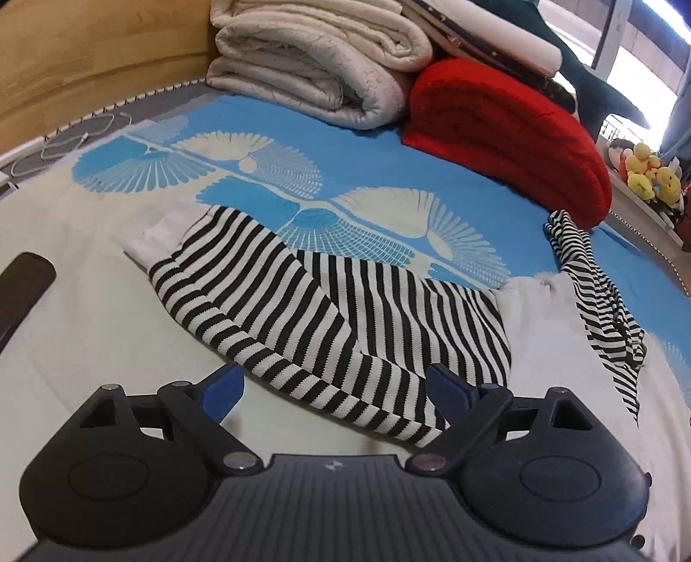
Q: Is point (141, 312) or point (576, 92) the nearer one?
A: Point (141, 312) is closer.
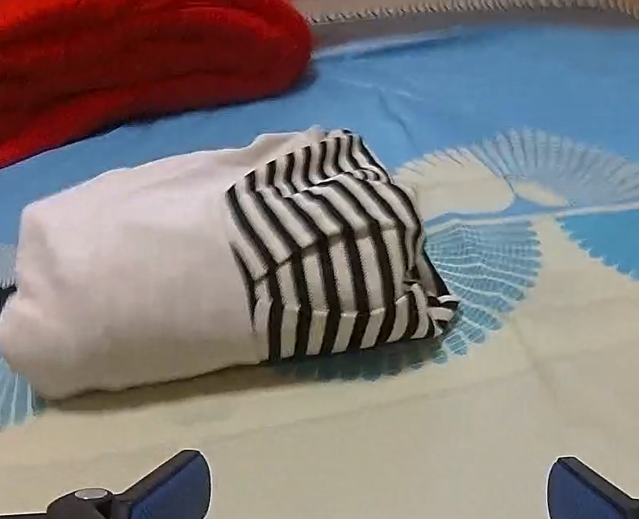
Q: Is point (6, 207) or point (226, 237) the nearer one?
A: Point (226, 237) is closer.
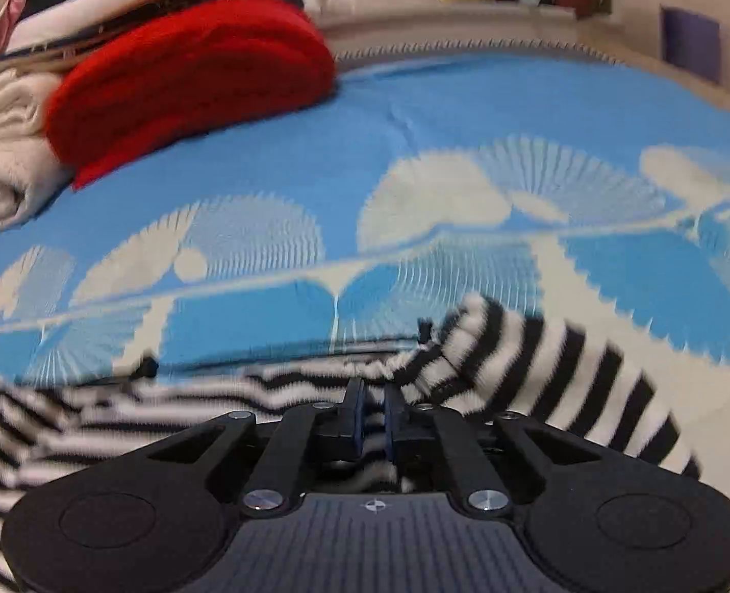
Q: Is point (253, 428) or point (197, 181) the nearer one?
A: Point (253, 428) is closer.
